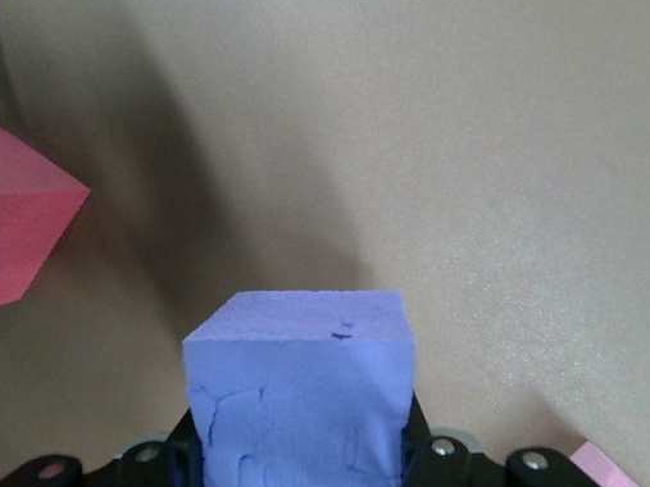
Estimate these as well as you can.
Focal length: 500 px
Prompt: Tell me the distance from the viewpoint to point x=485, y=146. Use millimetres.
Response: About 201 mm

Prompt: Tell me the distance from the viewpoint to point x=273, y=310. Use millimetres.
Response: About 149 mm

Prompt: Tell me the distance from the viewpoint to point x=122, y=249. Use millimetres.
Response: About 217 mm

